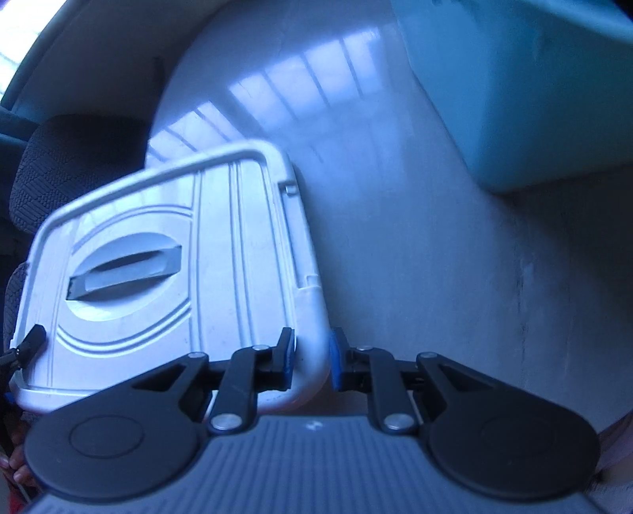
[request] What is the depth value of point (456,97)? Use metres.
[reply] about 0.164 metres
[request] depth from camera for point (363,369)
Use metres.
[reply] about 0.092 metres
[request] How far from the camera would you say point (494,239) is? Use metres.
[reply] about 0.189 metres
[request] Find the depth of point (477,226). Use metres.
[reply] about 0.196 metres
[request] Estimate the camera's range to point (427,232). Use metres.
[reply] about 0.209 metres
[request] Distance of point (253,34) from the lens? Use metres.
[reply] about 0.350 metres
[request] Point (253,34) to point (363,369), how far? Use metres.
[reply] about 0.488 metres
